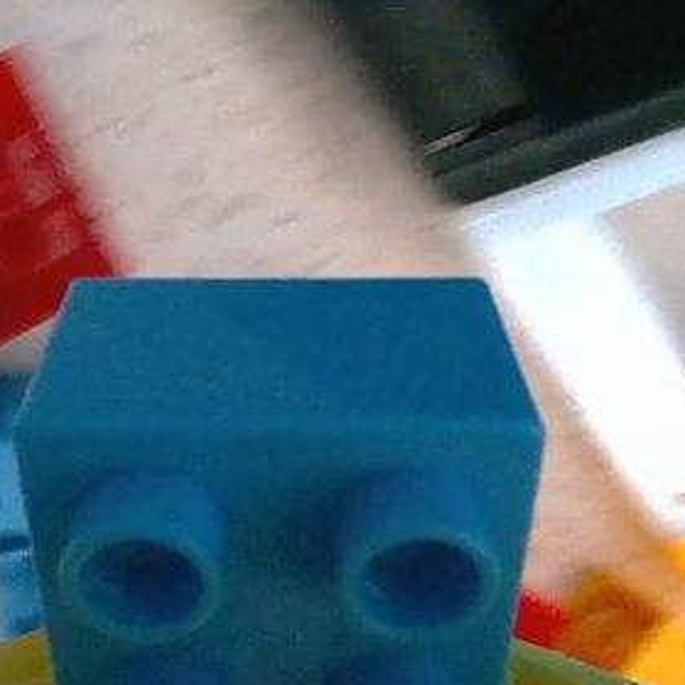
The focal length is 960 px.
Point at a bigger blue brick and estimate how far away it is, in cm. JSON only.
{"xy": [281, 475], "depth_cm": 6.1}
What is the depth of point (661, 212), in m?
0.26
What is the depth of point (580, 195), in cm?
19.4
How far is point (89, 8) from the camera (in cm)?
19.5
